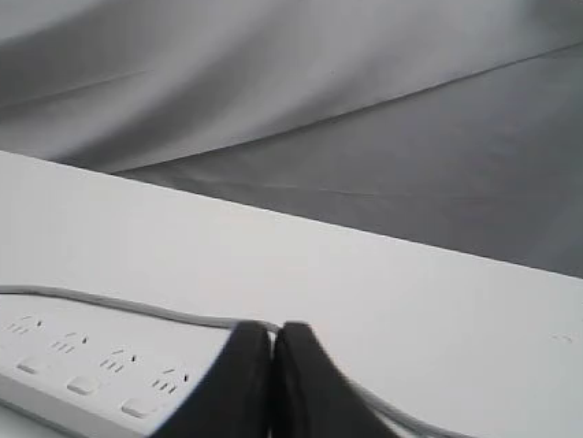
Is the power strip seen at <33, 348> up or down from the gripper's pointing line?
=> Down
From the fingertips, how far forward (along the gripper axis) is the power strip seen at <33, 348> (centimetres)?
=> 29.3 cm
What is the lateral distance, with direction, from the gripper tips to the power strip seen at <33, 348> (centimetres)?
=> Left 15.1 cm
